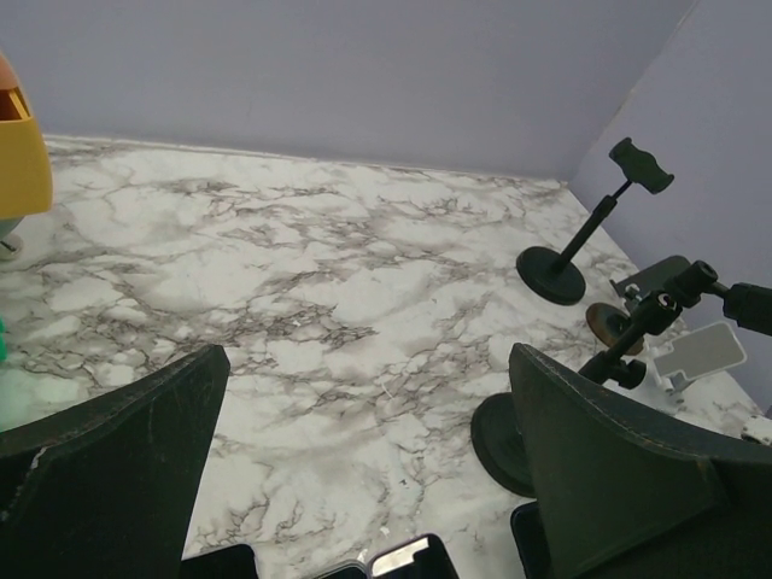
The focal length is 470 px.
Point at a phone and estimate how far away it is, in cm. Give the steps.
Location: (422, 557)
Opposite edges: (376, 556), (449, 556)
Span in the image = 449 − 376 = 73 px
Real span ≈ 6.0 cm
Depth = focal length × real span ÷ span in the image = 470 × 6.0 ÷ 73 = 38.6 cm
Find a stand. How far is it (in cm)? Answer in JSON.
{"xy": [548, 272], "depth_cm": 70.9}
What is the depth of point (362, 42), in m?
0.632
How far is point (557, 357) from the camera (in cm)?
61.1
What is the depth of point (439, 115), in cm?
76.7
